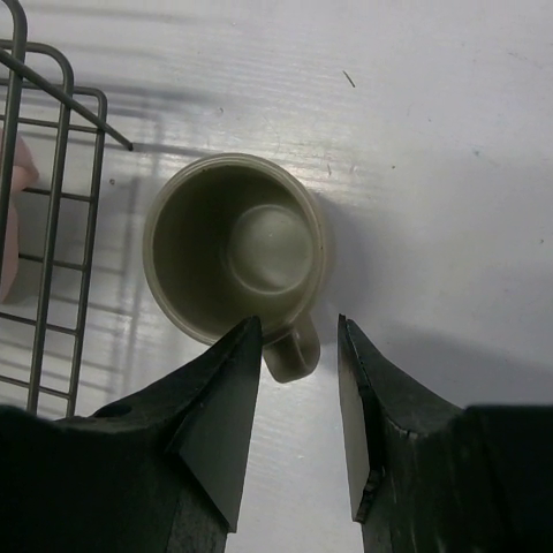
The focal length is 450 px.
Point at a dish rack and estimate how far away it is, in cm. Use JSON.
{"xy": [16, 85], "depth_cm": 13.7}
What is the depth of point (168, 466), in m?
0.06
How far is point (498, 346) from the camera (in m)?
0.19
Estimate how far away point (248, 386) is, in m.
0.13
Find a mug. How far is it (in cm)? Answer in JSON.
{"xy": [239, 244], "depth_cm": 19.4}
